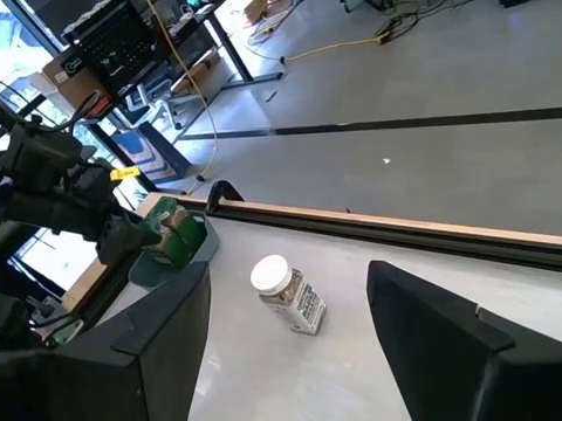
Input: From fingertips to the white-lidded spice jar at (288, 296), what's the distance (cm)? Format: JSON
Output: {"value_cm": 30.8}
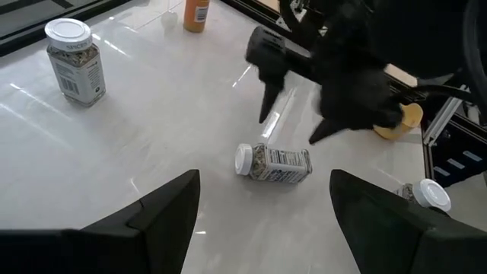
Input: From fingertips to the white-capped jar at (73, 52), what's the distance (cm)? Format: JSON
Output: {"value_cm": 29.9}
